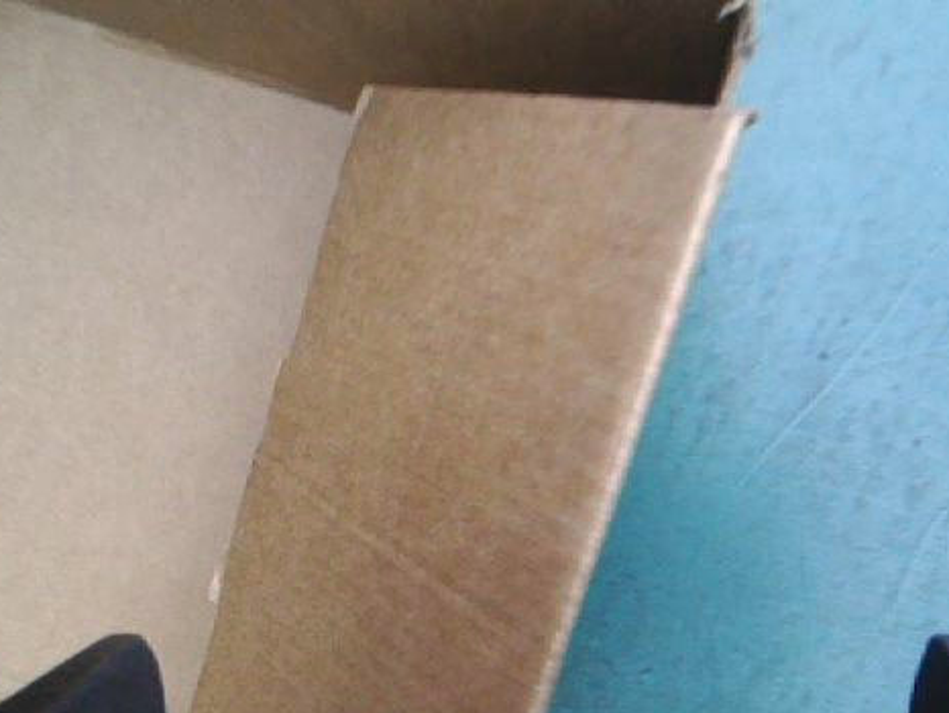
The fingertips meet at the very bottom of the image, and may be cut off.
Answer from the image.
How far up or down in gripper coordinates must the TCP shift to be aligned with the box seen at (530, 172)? 0.056m up
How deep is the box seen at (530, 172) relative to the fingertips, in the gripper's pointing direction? 0.066m
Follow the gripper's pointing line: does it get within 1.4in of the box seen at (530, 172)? no
